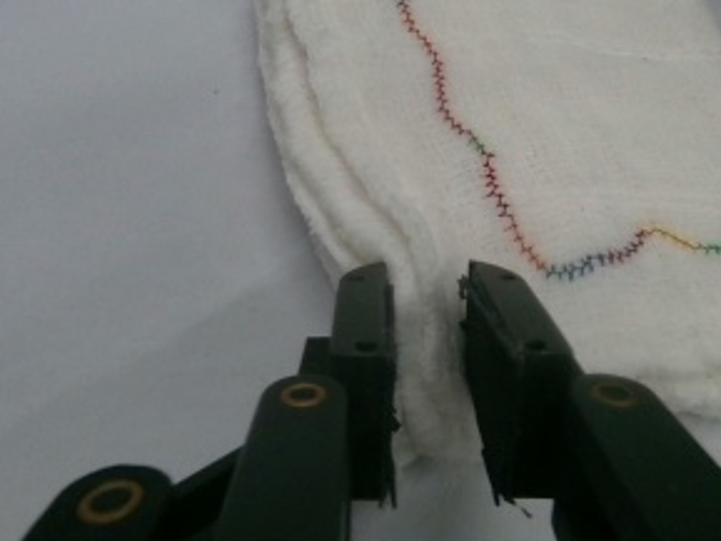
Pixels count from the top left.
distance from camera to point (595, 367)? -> about 9.8 centimetres
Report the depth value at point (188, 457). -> about 10.0 centimetres
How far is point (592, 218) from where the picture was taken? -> about 11.1 centimetres
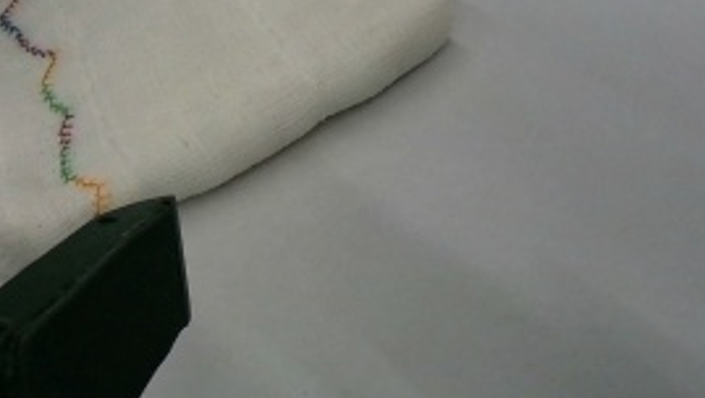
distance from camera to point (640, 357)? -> about 11.8 centimetres
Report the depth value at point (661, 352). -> about 11.8 centimetres
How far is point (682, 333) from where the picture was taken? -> about 11.9 centimetres
